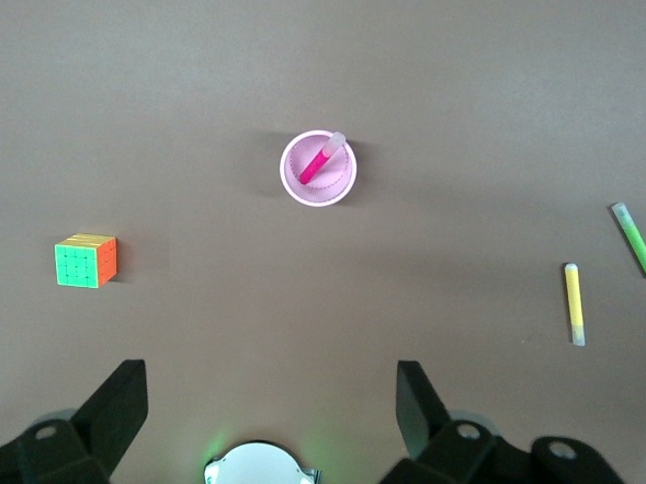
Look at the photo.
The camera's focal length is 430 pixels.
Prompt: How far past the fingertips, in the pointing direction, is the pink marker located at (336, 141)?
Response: 33.8 cm

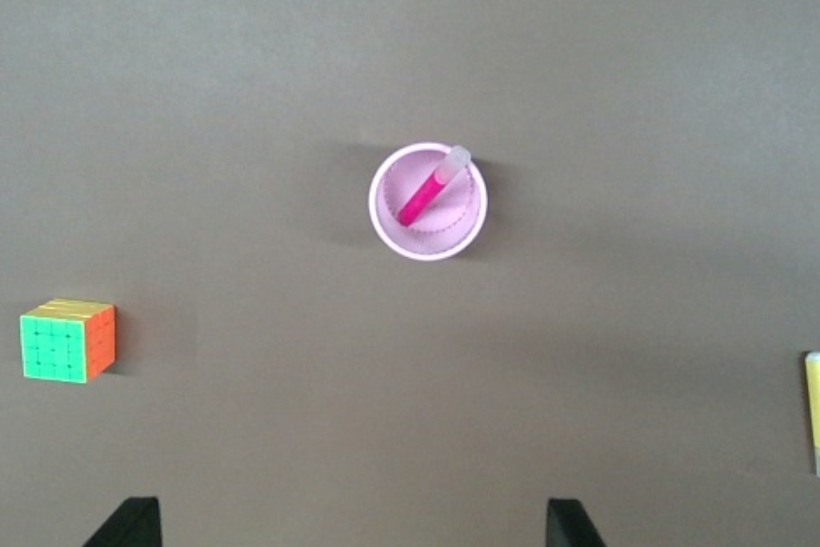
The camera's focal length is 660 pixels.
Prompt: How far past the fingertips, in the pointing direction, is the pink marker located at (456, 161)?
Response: 33.4 cm

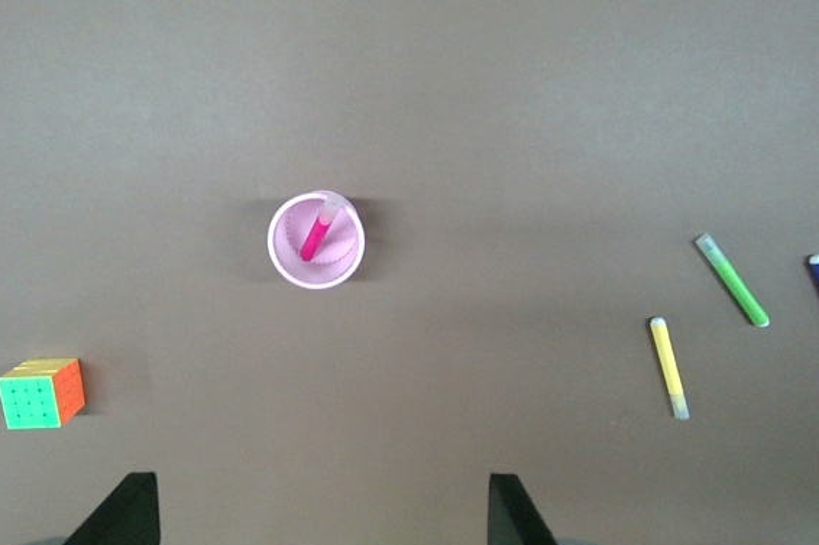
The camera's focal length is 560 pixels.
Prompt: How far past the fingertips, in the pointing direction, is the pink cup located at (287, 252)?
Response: 42.4 cm

